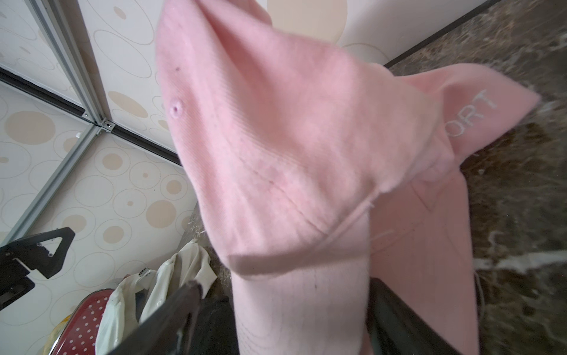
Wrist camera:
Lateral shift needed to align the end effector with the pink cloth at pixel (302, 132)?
Right 0.6 cm
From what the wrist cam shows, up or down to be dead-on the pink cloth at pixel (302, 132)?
Up
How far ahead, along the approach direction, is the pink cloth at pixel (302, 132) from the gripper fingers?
0.6 cm
